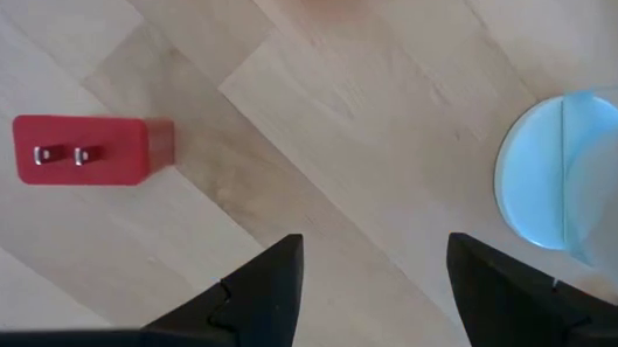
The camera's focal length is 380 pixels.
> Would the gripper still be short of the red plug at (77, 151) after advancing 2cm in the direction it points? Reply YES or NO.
YES
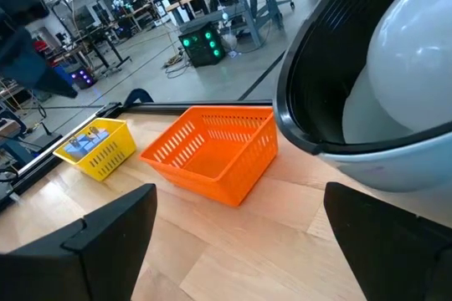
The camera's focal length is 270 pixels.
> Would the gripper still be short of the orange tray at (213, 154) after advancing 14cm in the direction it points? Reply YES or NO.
YES
